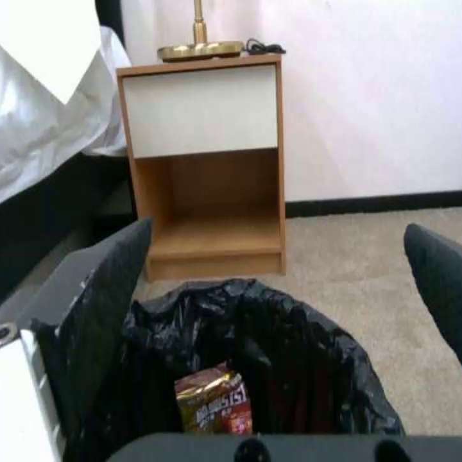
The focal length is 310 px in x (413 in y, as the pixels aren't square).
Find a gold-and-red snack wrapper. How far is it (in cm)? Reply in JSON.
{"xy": [213, 399], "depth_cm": 32.2}
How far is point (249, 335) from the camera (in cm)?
33.6
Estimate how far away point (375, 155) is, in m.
1.111
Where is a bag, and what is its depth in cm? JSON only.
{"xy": [307, 359], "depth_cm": 30.1}
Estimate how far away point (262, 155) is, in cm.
109.7
